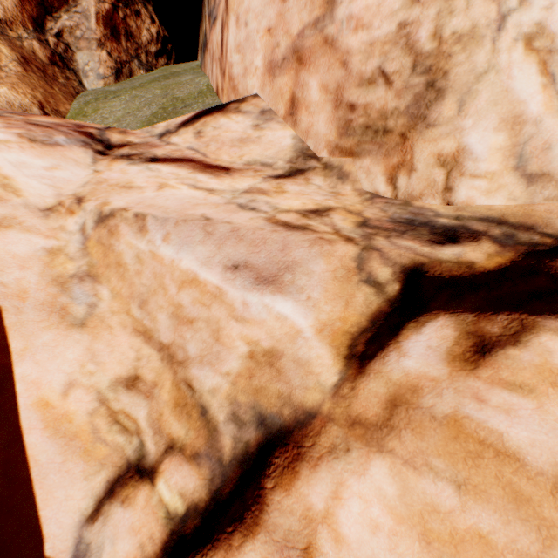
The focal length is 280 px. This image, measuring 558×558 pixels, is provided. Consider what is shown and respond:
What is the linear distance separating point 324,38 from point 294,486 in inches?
230

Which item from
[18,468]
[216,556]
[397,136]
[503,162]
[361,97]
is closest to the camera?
[216,556]

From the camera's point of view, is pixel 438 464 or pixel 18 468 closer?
pixel 438 464

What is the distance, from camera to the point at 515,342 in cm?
203

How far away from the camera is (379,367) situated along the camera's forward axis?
2.27 m

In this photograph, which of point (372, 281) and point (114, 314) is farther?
point (114, 314)

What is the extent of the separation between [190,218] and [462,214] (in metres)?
3.30

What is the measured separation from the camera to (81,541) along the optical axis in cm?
242

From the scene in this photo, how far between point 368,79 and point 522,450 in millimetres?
4394

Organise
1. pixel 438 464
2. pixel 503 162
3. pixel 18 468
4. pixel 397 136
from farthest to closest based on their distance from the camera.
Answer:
1. pixel 397 136
2. pixel 503 162
3. pixel 18 468
4. pixel 438 464

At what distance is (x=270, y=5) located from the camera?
5402mm

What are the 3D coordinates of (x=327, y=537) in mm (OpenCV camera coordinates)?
(297, 1584, 1710)

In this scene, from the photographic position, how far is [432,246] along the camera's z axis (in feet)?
9.71

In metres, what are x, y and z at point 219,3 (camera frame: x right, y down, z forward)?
(-1.63, -7.51, 7.59)

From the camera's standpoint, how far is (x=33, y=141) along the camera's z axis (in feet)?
15.6

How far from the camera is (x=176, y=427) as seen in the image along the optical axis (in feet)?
8.88

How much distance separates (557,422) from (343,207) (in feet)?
9.64

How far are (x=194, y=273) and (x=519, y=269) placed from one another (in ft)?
10.9

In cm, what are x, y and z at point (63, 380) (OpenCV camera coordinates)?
(-237, 112, 307)

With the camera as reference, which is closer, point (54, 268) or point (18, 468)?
point (18, 468)

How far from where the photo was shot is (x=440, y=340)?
7.41ft

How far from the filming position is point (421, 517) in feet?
5.19

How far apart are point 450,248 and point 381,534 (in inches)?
99.0
